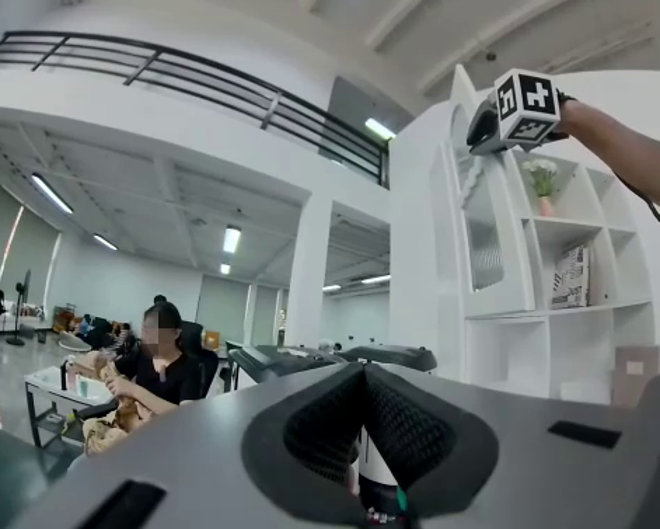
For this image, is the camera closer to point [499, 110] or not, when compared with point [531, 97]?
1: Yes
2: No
2
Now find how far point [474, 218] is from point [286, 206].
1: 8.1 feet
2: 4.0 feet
1
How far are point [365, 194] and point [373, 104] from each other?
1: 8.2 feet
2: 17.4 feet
1
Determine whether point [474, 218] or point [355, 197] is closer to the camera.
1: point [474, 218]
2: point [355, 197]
1
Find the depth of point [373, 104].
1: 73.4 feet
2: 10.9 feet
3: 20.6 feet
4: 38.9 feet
2
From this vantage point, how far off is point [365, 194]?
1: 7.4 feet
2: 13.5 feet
1
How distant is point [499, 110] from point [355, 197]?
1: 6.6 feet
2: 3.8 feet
1
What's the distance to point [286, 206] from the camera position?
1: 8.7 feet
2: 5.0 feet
1
